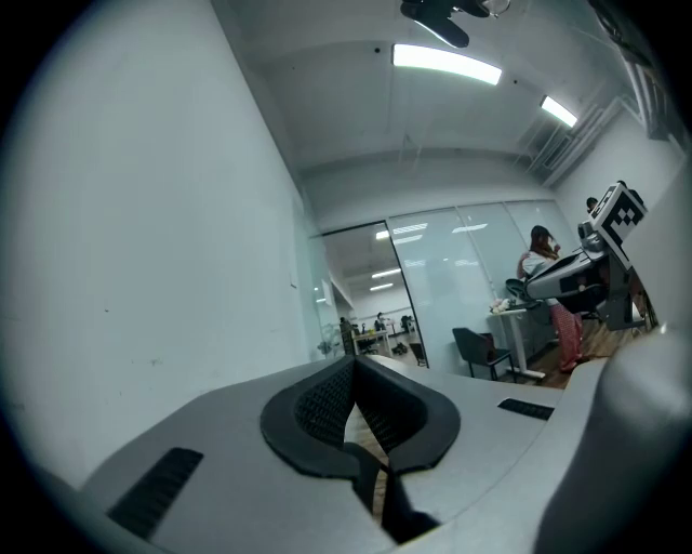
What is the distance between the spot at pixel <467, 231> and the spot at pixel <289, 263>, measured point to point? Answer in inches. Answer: My estimate is 92.0 in.
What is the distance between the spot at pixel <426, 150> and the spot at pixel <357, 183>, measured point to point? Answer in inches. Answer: My estimate is 51.3 in.
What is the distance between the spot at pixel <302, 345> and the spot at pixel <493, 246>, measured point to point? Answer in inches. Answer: My estimate is 105.7 in.
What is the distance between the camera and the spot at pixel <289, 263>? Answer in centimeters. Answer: Maybe 102.0 cm.
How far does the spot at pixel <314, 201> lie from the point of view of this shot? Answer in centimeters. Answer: Somewhere near 221.3 cm.
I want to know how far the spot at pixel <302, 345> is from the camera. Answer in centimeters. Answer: It's about 90.7 cm away.
